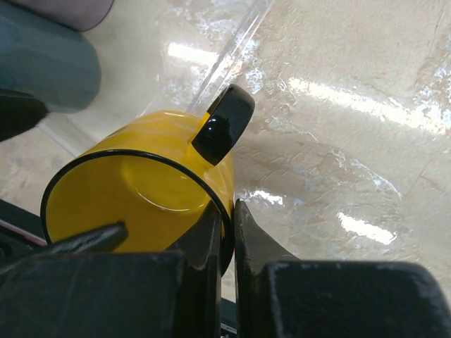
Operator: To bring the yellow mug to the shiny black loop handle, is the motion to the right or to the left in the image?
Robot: Right
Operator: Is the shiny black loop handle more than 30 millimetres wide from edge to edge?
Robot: No
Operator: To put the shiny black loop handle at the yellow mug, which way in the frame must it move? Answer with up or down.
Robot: Down
